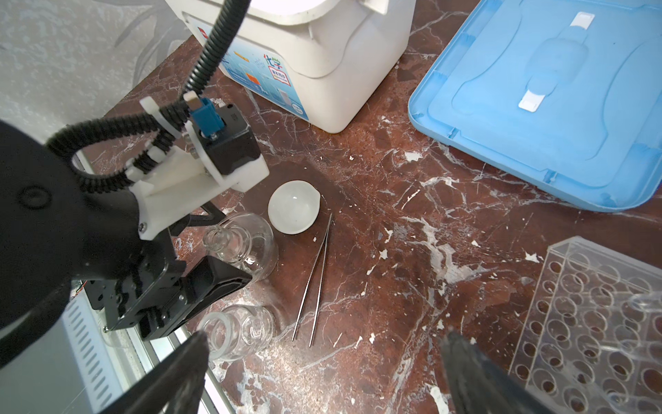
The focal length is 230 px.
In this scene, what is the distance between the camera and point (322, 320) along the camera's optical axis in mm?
254

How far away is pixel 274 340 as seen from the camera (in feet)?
0.845

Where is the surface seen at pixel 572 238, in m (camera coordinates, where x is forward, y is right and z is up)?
(0.203, 0.218, -0.025)

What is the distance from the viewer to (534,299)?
0.719ft

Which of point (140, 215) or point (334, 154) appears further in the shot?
point (334, 154)

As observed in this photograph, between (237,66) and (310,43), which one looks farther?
(237,66)

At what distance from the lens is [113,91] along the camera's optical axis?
523 millimetres

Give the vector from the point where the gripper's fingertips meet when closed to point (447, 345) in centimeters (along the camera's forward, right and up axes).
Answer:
(-0.3, 5.0, 0.0)

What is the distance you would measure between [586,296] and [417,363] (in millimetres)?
154

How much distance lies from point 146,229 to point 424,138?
30.6 cm

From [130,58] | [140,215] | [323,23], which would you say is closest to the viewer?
[140,215]

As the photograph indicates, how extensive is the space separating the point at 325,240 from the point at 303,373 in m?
0.132

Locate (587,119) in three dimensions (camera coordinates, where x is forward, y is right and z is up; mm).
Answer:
(259, 296, 93)

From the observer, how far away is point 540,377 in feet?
0.656

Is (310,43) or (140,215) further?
(310,43)

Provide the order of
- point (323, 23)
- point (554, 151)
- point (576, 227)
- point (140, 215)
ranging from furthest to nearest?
point (554, 151) > point (576, 227) > point (323, 23) > point (140, 215)

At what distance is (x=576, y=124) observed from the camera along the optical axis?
260mm

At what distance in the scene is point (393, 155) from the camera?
0.304 meters

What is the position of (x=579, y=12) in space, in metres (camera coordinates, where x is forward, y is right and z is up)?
(0.308, 0.338, 0.242)

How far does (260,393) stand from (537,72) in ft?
1.571

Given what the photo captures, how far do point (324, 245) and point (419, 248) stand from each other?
107mm

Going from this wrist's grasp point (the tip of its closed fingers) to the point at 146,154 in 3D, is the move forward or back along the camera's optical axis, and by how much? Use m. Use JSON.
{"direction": "forward", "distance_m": 0.039}

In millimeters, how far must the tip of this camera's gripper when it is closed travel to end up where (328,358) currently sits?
174

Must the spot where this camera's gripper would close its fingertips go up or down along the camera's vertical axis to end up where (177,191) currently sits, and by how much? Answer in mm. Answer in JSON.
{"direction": "up", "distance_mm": 61}

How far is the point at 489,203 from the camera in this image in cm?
25.8

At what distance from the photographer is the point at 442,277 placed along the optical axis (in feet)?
0.798

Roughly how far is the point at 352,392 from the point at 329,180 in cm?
22.1
